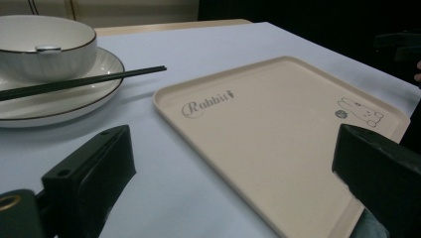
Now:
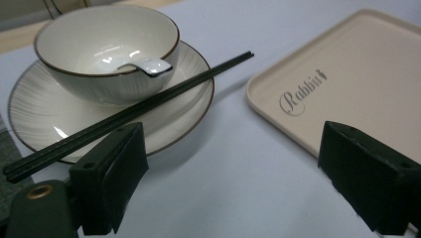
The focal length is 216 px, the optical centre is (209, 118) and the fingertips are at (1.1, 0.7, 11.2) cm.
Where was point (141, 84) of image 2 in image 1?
[45, 66]
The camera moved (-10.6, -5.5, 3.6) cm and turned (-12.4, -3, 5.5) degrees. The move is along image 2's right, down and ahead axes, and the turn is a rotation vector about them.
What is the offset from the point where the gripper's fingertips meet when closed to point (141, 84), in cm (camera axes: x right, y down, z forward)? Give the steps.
Same point in image 1: (45, 66)
Lens distortion: small
With the camera's turn undone = (45, 66) rotated by (12.4, 3, -5.5) degrees = (45, 33)
Disparity in x = 45 - 141 = -96 px
Pixels from centre = 45 - 209 = -164 px
Depth = (focal length * move right - pixels from centre * move ahead) / disparity = (216 * (-10.6) - (-164) * 3.6) / (-96) = (-2289.6 - (-590.4)) / (-96) = -1699.2 / (-96) = 17.7 cm
Right of the camera = (x - centre x) * depth / focal length = (141 - 209) * 17.7 / 216 = -5.6 cm
Down from the camera = (y - centre y) * depth / focal length = (84 - 118) * 17.7 / 216 = -2.8 cm
From the fingertips = (right, down, depth) - fingertips = (-5.6, -2.8, 17.7) - (1.1, 0.7, 11.2) = (-6.7, -3.5, 6.5) cm
Between the fingers? no
